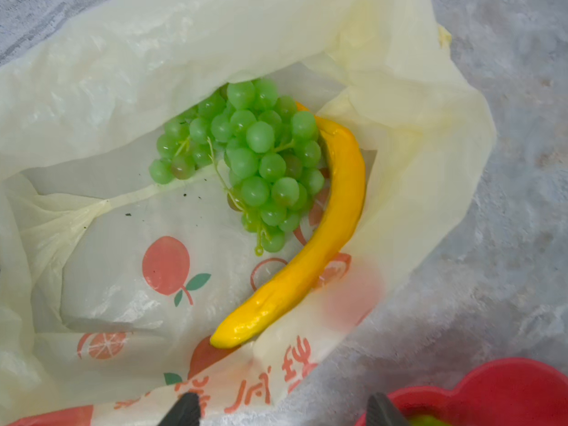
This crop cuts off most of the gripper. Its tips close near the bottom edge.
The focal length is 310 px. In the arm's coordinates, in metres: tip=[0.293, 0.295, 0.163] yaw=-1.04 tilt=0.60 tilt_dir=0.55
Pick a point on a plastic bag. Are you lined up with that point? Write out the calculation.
Plastic bag: pixel (123, 319)
Where the gripper would land if it went straight down: (291, 351)
Gap right in the picture ≈ -0.134 m
Gap up in the picture ≈ 0.009 m
Picture right, in the arm's axes = (cos(yaw), sin(yaw)) = (cos(-1.04), sin(-1.04)) = (0.506, -0.862)
Picture up, in the arm's axes = (-sin(yaw), cos(yaw)) = (0.862, 0.506)
Move = gap right × picture right + gap up × picture up = -0.134 × (0.506, -0.862) + 0.009 × (0.862, 0.506) = (-0.060, 0.120) m
Target = tip + move = (0.293, 0.295) + (-0.060, 0.120) = (0.233, 0.415) m
Length of the move = √((-0.060)² + 0.120²) = 0.134 m
Lined up (within 0.02 m)? 0.134 ≥ 0.02, so no
